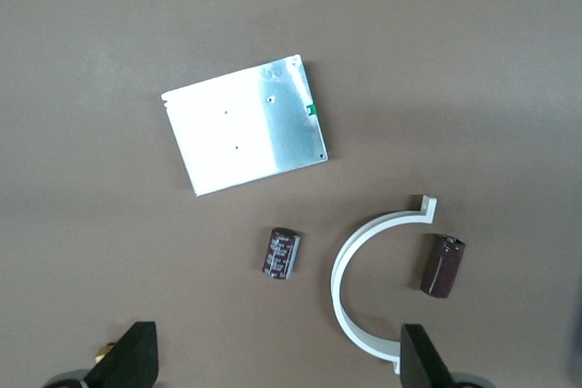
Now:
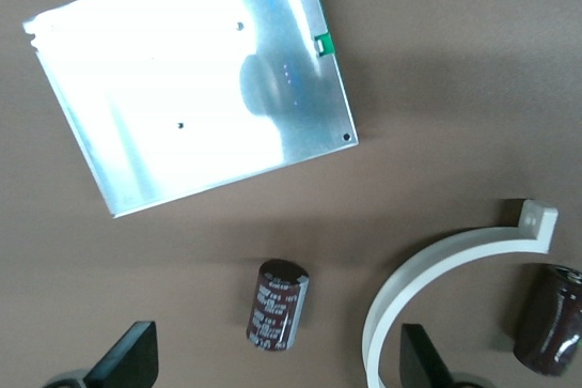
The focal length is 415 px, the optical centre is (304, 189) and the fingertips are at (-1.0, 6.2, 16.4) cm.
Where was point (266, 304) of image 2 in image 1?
[275, 250]
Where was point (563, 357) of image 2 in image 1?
[446, 286]
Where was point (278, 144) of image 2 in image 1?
[285, 159]
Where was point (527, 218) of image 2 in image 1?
[423, 205]
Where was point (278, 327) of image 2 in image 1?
[281, 264]
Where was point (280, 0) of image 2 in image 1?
[290, 88]
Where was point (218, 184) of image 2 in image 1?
[251, 179]
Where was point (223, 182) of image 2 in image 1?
[254, 178]
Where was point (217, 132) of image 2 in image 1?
[254, 152]
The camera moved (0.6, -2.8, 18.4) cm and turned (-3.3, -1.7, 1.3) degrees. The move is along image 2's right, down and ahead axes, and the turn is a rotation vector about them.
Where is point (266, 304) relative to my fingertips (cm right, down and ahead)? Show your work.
In image 1: (275, 250)
Lens distortion: small
Corrected for the turn = (275, 250) rotated by (3.3, 1.7, -1.3) degrees = (289, 226)
Disparity in y = 226 − 304 = -78 px
Pixels from centre = 226 − 189 = 37 px
Depth = (focal length × move down − pixels from centre × move ahead) ÷ disparity = (415 × (-2.8) − 37 × 18.4) ÷ (-78) = (-1162 − 680.8) ÷ (-78) = -1842.8 ÷ (-78) = 23.6 cm
Right of the camera = (x − centre x) × depth ÷ focal length = (266 − 304) × 23.6 ÷ 415 = -2.2 cm
Down from the camera = (y − centre y) × depth ÷ focal length = (304 − 189) × 23.6 ÷ 415 = 6.5 cm
From the fingertips = (right, down, depth) − fingertips = (-2.2, 6.5, 23.6) − (-1.0, 6.2, 16.4) = (-1.2, 0.3, 7.2) cm
Would closing now pinch that exact spot? no
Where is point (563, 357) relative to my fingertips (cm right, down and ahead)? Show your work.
In image 1: (446, 286)
Lens distortion: small
Corrected for the turn = (446, 286) rotated by (3.3, 1.7, -1.3) degrees = (460, 259)
Disparity in x = 460 − 563 = -103 px
Pixels from centre = 460 − 304 = 156 px
Depth = (focal length × move right − pixels from centre × move ahead) ÷ disparity = (415 × 0.6 − 156 × 18.4) ÷ (-103) = (249 − 2870.4) ÷ (-103) = -2621.4 ÷ (-103) = 25.5 cm
Right of the camera ≈ 16.1 cm
Down from the camera ≈ 10.4 cm
From the fingertips = (right, down, depth) − fingertips = (16.1, 10.4, 25.5) − (-1.0, 6.2, 16.4) = (17.1, 4.2, 9.1) cm
Would closing now pinch that exact spot? no
